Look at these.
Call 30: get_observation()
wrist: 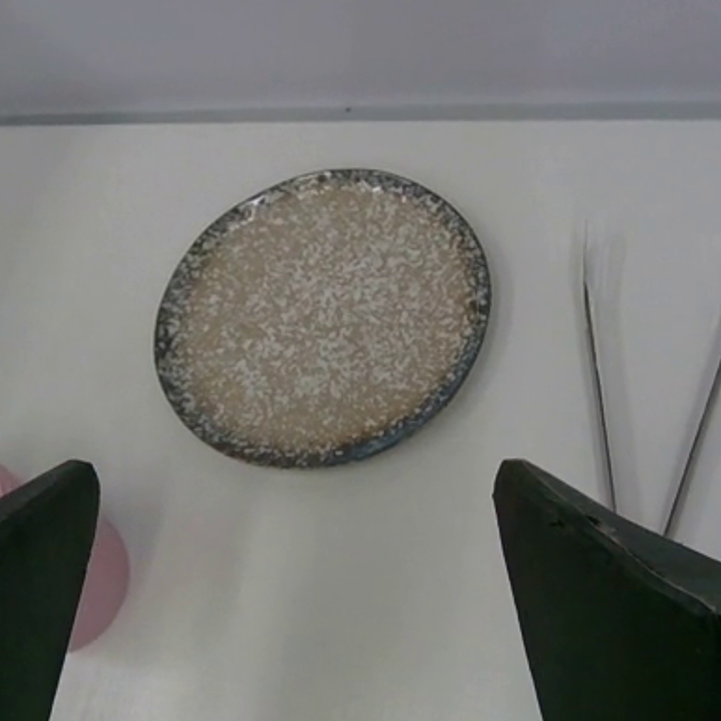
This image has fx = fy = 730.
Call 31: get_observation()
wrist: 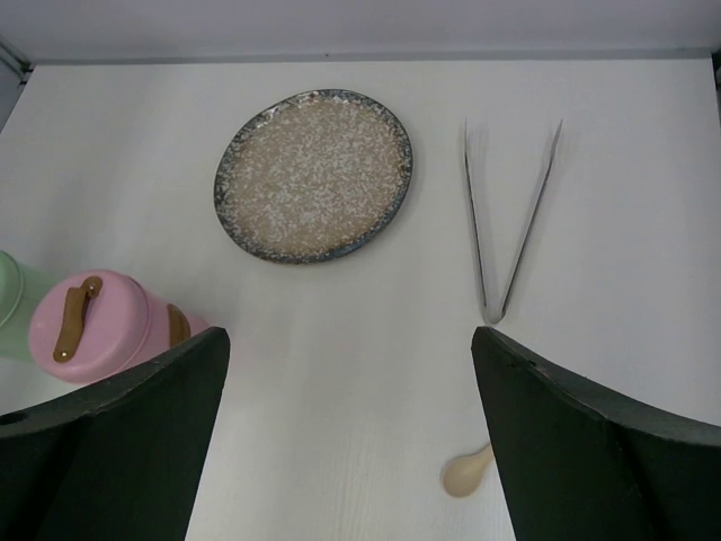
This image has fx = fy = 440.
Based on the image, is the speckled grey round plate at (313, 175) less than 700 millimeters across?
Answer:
Yes.
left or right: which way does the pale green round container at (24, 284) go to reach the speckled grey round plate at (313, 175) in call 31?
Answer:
right
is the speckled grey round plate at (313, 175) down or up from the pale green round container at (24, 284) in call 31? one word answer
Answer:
up
